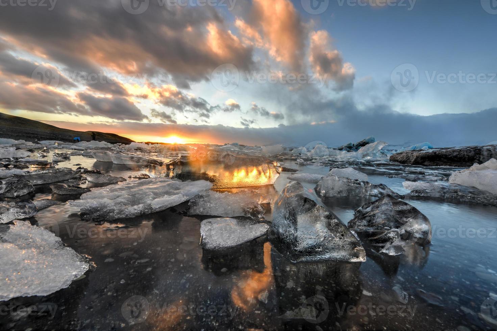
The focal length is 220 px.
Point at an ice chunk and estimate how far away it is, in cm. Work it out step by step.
Position in the image: (137, 198)
Endpoints: (70, 204), (211, 185)
Apparent size = √((211 − 70)² + (204 − 185)²) = 142 px
Actual size ≈ 100.0 cm
Distance = focal length × actual size / apparent size = 220 × 100.0 / 142 = 154.9 cm
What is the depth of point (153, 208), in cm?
142.3
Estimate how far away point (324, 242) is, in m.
0.977
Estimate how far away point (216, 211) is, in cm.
144.6
